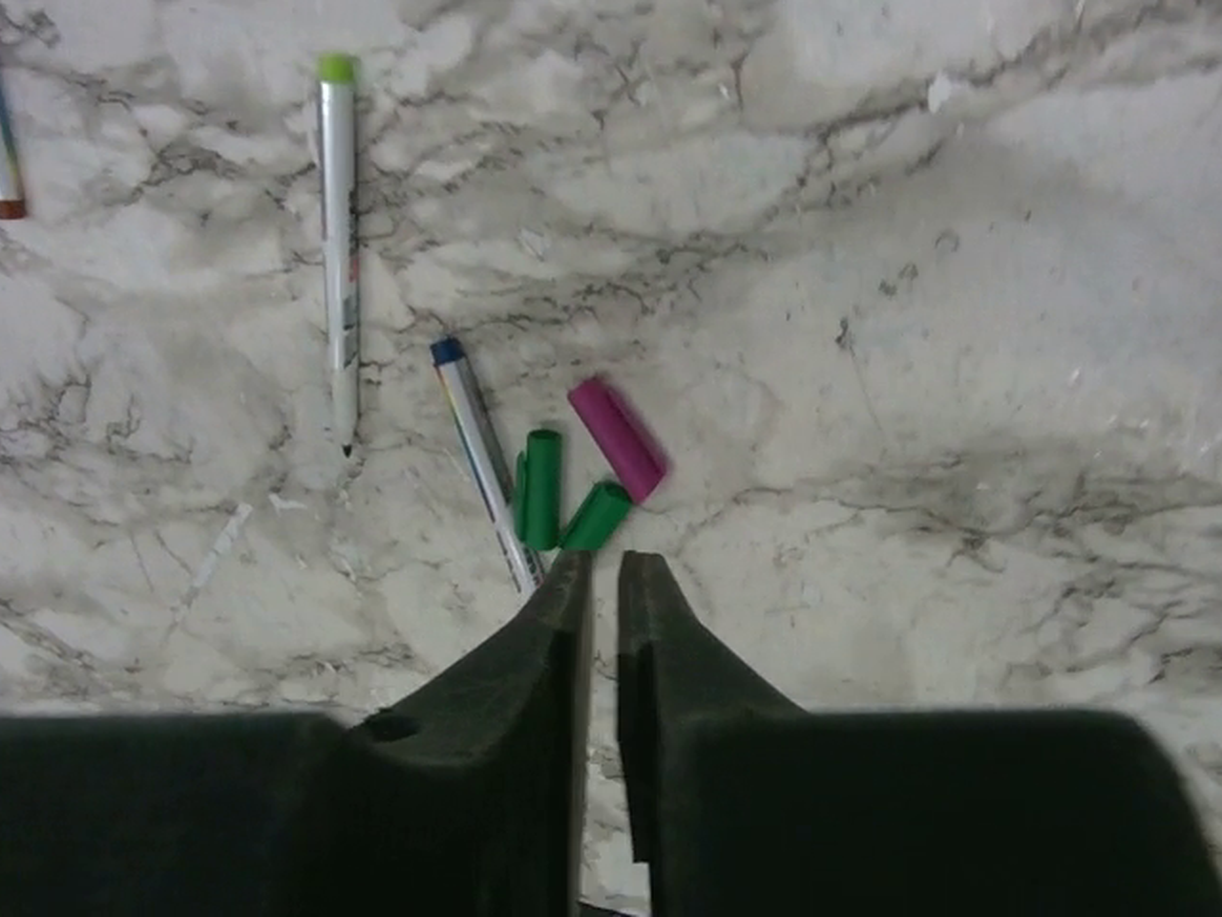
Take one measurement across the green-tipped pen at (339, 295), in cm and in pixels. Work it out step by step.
Physical size ≈ 13.2 cm
Opposite edges: (336, 54), (342, 451)
Size in the image = √((342 − 336)² + (451 − 54)²) = 397 px
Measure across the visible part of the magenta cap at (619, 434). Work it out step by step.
Physical size ≈ 4.1 cm
Opposite edges: (581, 380), (656, 487)
Size in the image = √((656 − 581)² + (487 − 380)²) = 131 px
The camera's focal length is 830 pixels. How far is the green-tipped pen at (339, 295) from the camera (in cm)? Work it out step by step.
Depth = focal length × physical size ÷ size in the image = 830 × 13.2 ÷ 397 = 27.6 cm
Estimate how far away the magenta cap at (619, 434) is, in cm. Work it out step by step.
Depth = focal length × physical size ÷ size in the image = 830 × 4.1 ÷ 131 = 26.0 cm
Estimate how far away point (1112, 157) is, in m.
0.198
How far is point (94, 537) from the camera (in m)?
0.380
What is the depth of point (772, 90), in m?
0.218
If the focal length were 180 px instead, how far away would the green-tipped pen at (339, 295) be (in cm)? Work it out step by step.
Depth = focal length × physical size ÷ size in the image = 180 × 13.2 ÷ 397 = 6.0 cm
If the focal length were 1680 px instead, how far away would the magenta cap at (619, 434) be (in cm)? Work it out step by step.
Depth = focal length × physical size ÷ size in the image = 1680 × 4.1 ÷ 131 = 52.6 cm
